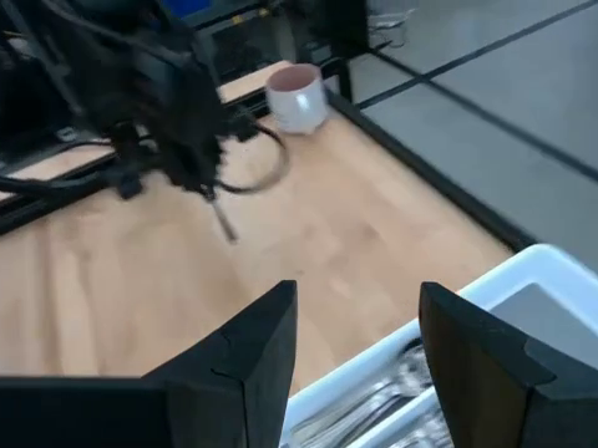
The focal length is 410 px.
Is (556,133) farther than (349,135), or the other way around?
(556,133)

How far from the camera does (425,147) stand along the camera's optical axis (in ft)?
6.410

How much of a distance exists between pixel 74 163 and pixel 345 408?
2.261ft

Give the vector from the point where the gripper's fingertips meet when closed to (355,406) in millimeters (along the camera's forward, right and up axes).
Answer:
(276, 38, -158)

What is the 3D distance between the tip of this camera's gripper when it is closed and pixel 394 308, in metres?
0.374

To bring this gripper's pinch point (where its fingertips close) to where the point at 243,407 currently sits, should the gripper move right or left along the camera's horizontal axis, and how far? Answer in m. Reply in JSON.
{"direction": "left", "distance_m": 0.025}

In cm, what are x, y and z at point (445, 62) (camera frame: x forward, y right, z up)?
(247.2, 92.1, 101.4)

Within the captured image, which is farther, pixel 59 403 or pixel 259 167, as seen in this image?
pixel 259 167

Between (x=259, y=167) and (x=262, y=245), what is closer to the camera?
(x=262, y=245)

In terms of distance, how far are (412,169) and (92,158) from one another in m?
0.597

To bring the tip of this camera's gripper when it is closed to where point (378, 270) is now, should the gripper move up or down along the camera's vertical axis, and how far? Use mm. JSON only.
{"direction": "down", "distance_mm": 40}

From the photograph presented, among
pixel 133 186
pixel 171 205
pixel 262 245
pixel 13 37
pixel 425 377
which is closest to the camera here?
pixel 425 377

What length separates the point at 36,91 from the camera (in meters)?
2.525

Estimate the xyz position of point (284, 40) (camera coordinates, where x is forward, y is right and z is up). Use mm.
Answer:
(2557, -88, 1165)

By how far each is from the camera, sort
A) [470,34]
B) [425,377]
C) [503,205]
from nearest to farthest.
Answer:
[425,377], [503,205], [470,34]

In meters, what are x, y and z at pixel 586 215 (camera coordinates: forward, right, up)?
(1.482, 1.111, 0.031)

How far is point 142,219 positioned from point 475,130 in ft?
5.906

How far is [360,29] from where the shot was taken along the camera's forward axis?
2.660 m

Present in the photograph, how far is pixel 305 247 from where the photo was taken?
0.552 meters

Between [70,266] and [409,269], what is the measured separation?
0.494m

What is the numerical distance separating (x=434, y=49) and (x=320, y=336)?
8.699 ft

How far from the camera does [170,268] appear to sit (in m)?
0.576

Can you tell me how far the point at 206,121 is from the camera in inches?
15.01

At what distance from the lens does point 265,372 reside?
68mm

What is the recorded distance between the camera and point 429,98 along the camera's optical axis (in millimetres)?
2232

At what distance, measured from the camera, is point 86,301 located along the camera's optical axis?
56.4 cm

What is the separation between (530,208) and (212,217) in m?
1.421
